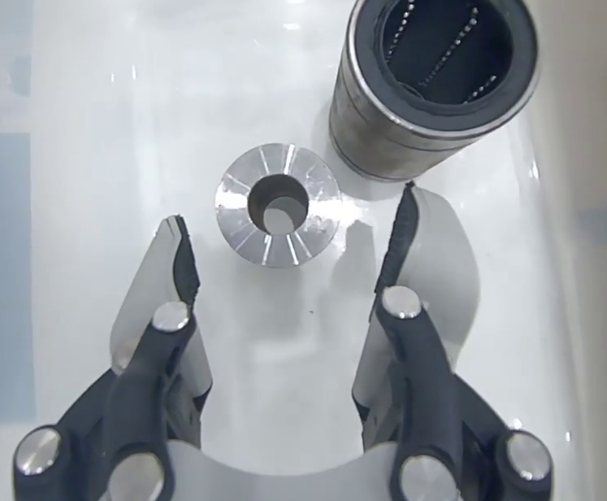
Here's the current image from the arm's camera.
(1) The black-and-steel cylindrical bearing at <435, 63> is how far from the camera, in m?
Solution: Close to 0.127 m.
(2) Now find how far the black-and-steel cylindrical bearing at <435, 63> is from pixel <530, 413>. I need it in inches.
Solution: It comes to 5.8 in.
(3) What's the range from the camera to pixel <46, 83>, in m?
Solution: Approximately 0.156 m.
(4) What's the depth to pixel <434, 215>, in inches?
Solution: That's 4.1 in.
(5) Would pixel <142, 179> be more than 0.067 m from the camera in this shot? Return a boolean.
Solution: True
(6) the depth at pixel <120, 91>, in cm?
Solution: Looks like 16.5 cm.
